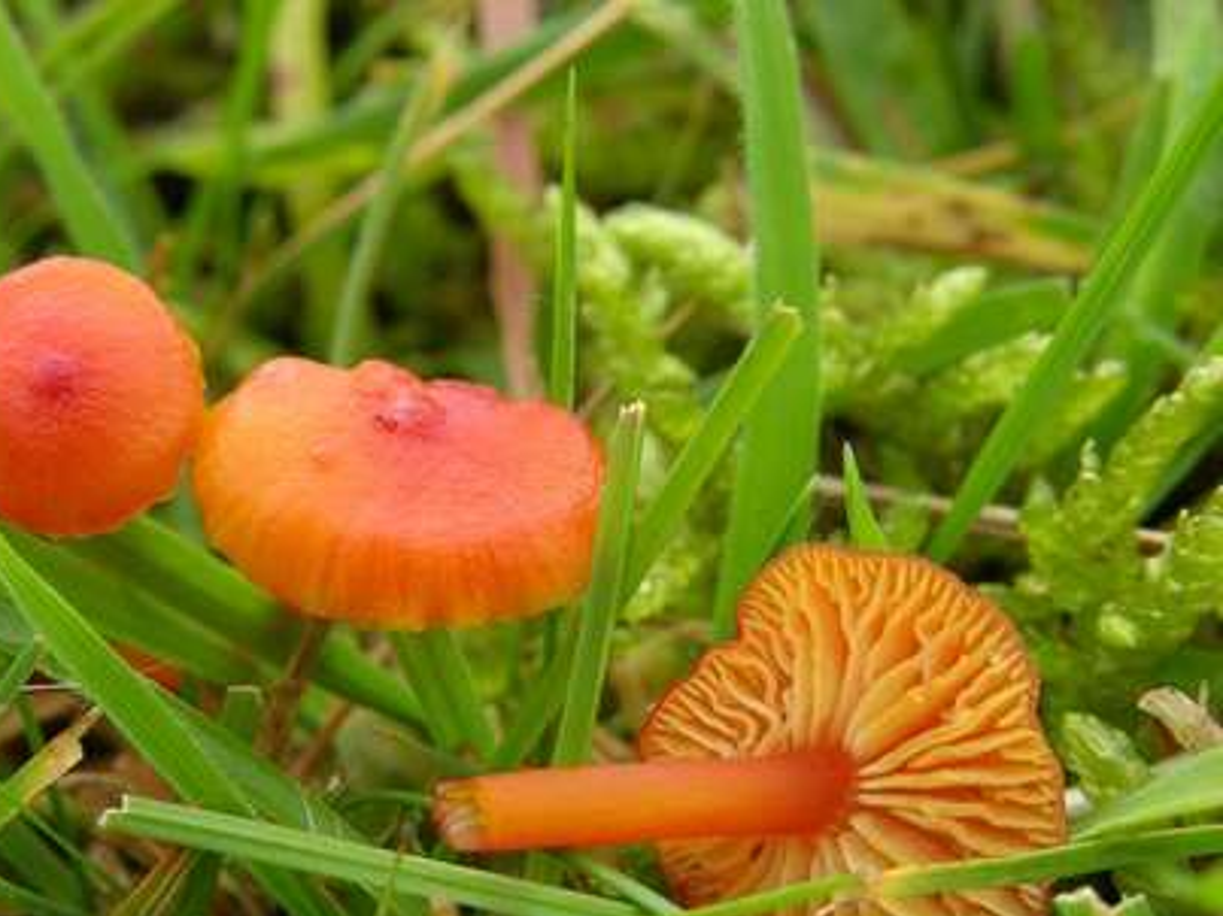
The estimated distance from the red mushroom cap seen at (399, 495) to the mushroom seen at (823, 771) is 2.7 centimeters.
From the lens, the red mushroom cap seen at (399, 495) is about 16.5 centimeters away.
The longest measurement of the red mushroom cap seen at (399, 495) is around 2.1 centimeters.
